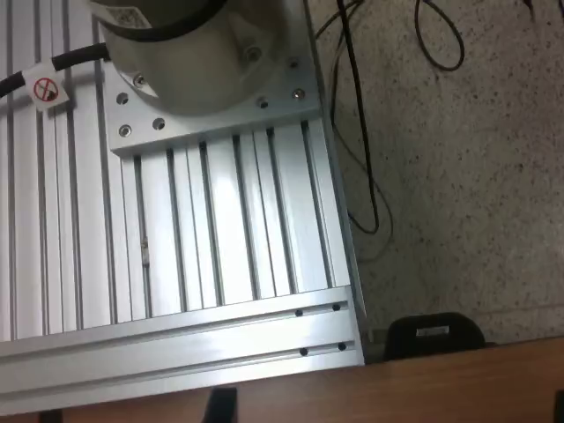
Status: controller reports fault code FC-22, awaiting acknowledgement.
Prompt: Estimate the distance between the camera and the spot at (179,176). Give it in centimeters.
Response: ~46.9 cm.

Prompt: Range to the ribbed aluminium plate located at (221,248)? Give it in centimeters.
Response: ~44.7 cm.

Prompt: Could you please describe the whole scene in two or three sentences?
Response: A silvery metal platform with long parallel grooves fills the left side of the view, with a rounded pale base bolted to it near the top. To the right is a speckled pale floor with thin dark cables lying on it. A brown, wood-like surface runs along the bottom, with a black object just beyond its edge.

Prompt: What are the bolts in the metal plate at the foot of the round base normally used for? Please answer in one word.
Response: Fastening

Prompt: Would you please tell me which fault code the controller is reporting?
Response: The controller is reporting fault code FC-22.

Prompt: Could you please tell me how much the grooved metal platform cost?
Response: Sorry, the photo can't show that.

